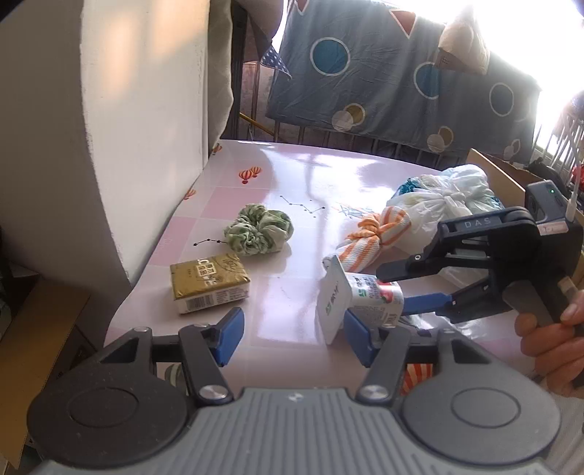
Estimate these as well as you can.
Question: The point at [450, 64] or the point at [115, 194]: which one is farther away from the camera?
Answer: point at [450, 64]

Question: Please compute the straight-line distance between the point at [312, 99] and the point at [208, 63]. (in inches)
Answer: 41.9

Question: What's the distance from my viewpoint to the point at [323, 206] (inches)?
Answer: 17.1

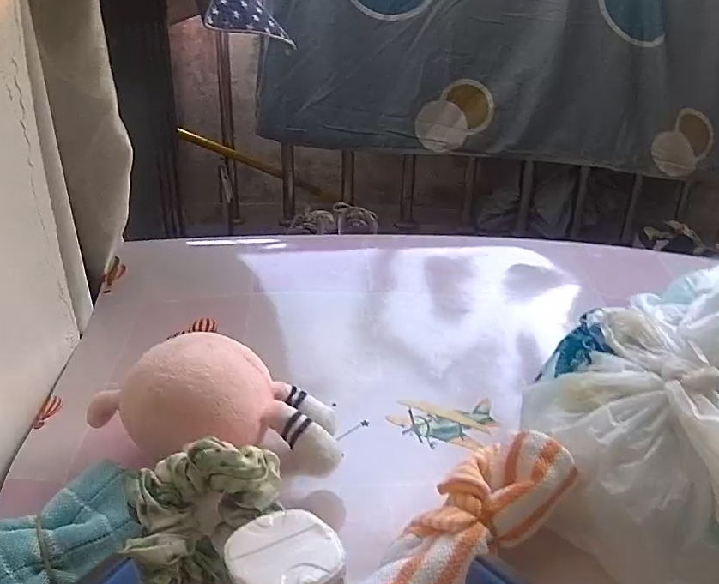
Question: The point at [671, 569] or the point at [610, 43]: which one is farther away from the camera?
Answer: point at [610, 43]

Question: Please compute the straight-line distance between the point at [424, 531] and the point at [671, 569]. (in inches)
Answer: 4.9

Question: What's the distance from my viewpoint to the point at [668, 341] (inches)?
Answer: 13.3

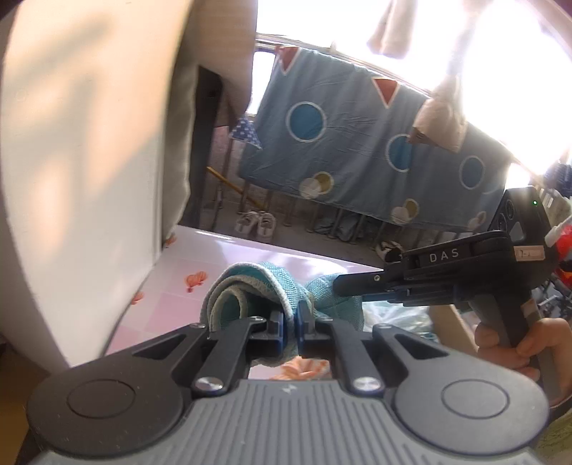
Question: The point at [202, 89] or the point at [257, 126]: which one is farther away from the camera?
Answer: point at [257, 126]

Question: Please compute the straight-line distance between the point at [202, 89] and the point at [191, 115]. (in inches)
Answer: 8.4

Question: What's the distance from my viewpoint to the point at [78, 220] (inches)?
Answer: 8.7

